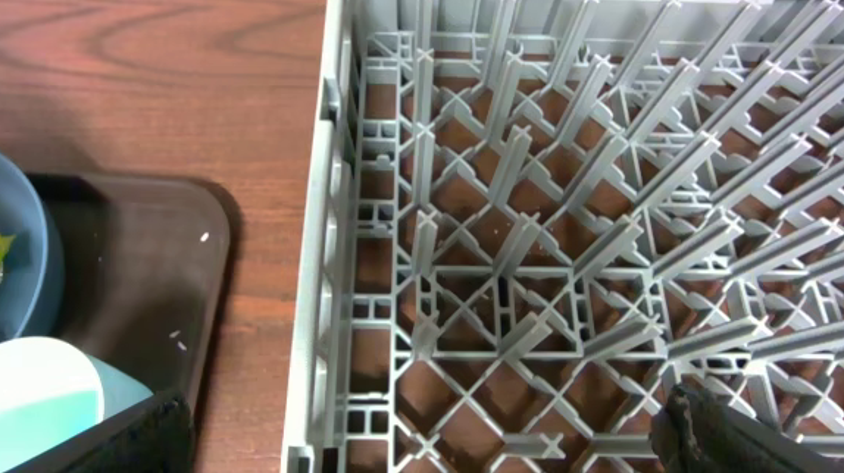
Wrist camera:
How far back from the lens is the cup (cm)? A rough figure will do.
Around 23 cm.

Please say if the cup is on the left or right of the tool.
Left, that's it.

